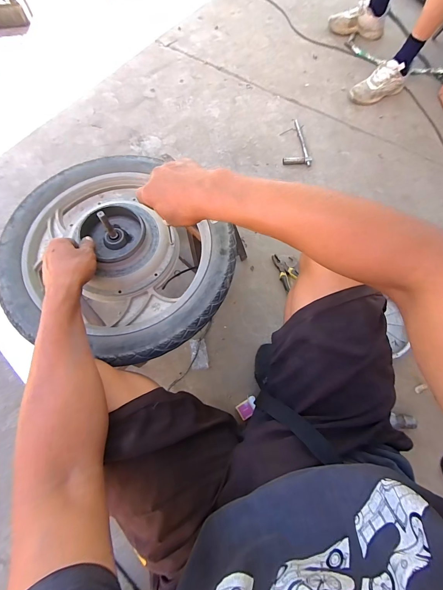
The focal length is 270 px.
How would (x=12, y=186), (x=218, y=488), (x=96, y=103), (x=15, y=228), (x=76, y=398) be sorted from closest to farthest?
(x=76, y=398)
(x=218, y=488)
(x=15, y=228)
(x=12, y=186)
(x=96, y=103)

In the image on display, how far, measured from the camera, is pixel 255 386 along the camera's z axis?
28.12 inches

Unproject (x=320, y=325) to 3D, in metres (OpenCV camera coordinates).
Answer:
(0.156, 0.048, 0.416)

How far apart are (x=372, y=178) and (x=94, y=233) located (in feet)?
3.21

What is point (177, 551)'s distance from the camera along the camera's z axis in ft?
1.19

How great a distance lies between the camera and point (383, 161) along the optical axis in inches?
39.01

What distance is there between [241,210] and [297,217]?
0.196 feet

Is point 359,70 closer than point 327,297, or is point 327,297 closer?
point 327,297

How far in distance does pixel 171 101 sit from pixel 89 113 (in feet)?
1.07

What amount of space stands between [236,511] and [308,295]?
31.7cm

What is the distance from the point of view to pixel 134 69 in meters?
1.12

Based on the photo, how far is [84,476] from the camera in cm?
28.6

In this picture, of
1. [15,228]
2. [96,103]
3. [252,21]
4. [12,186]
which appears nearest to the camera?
[15,228]

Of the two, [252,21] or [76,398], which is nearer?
[76,398]

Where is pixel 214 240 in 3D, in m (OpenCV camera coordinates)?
(-0.014, -0.109, 0.523)

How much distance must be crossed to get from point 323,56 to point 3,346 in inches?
61.22

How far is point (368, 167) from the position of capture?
98.3 cm

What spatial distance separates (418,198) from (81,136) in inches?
49.52

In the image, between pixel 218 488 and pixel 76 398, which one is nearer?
pixel 76 398

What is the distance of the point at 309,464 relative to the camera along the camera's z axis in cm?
36.8

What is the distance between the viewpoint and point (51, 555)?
0.24m

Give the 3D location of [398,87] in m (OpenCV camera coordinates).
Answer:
(0.697, -0.818, 1.037)

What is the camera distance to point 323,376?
425 mm
